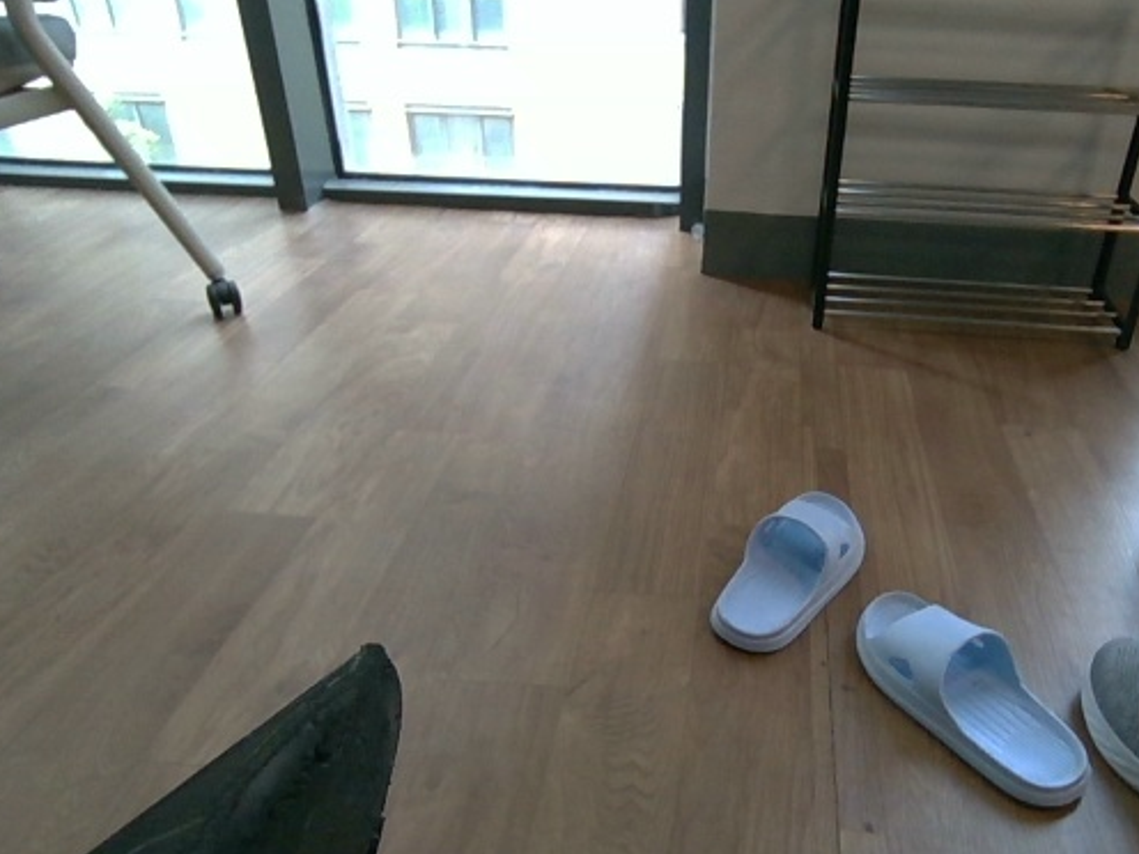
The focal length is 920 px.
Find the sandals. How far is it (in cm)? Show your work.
Pixel: (972, 694)
Edges: (868, 606), (1085, 782)
Size in the image = sqrt((1085 - 868)^2 + (782 - 606)^2) = 279 px
Actual size: about 22.1 cm
Depth = focal length * actual size / size in the image = 920 * 22.1 / 279 = 72.9 cm
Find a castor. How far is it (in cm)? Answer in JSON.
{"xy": [221, 294], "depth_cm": 148.9}
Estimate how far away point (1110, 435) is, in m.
1.128
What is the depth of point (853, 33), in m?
1.273
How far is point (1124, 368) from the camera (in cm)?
129.7
